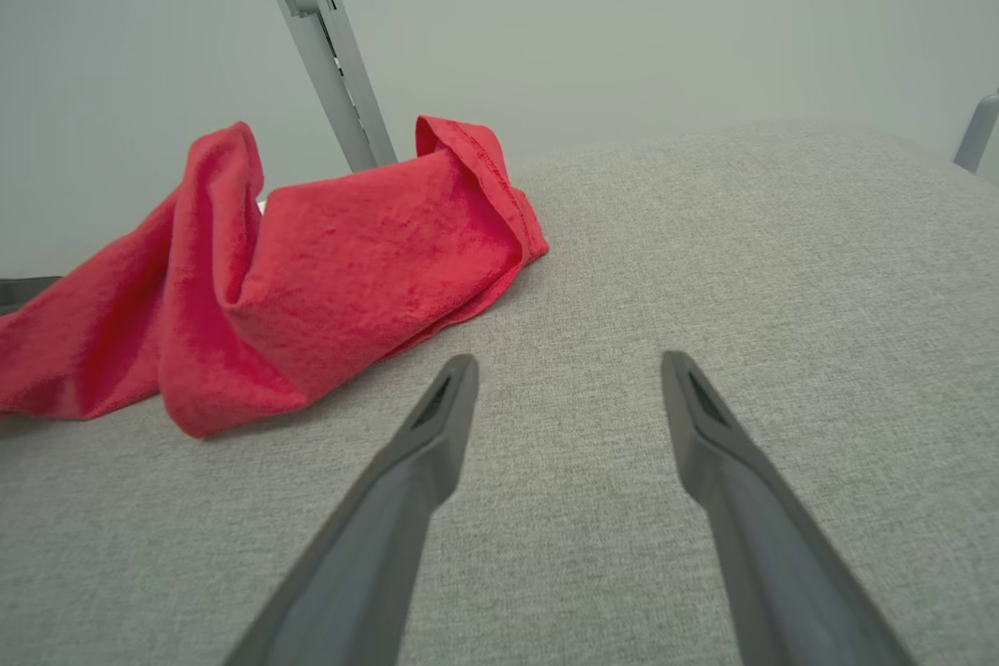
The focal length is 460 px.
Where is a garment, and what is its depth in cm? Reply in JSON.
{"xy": [240, 305], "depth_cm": 16.3}
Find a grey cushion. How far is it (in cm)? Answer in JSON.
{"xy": [908, 328], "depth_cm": 19.9}
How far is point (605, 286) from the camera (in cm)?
23.8
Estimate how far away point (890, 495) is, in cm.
14.9
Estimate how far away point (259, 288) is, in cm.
16.8
